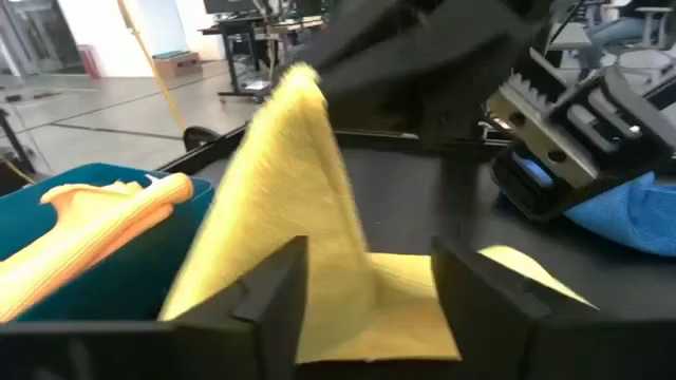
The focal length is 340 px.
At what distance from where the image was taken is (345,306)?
0.124 metres

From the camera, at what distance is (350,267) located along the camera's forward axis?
11.7 centimetres

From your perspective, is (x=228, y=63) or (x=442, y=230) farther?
(x=228, y=63)

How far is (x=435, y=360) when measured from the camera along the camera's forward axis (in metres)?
0.208

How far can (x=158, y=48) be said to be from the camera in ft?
15.626

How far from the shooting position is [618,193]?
284mm

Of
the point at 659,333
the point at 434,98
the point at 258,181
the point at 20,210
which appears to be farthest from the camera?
the point at 20,210

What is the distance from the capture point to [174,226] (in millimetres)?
263

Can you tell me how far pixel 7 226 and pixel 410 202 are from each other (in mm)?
391

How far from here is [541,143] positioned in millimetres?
130

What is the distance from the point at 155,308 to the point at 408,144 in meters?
0.392

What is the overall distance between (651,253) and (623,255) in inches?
0.82

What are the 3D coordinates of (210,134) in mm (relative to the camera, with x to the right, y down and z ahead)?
(-216, -98, 567)

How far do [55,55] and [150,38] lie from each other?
3.803ft

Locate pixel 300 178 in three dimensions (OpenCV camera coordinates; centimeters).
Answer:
(-1.2, -0.4, 10.2)

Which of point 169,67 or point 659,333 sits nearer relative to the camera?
point 659,333

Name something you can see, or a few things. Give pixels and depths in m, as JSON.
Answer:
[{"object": "hanging cloth", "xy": [306, 211], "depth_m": 0.106}]

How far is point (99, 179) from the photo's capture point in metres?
0.362
